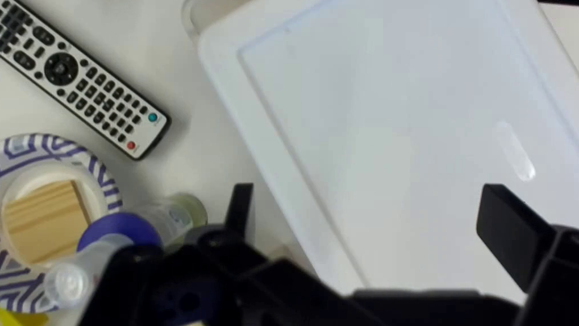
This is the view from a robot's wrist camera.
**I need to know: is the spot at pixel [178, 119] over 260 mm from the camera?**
yes

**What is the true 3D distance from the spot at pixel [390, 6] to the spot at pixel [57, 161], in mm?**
Approximately 301 mm.

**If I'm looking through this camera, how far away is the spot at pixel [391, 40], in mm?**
It's 256 mm away.

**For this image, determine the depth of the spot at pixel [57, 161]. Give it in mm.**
Close to 363 mm.

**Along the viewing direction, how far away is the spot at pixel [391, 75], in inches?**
The depth is 10.1 in.

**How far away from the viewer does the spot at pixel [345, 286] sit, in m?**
Its depth is about 0.253 m.

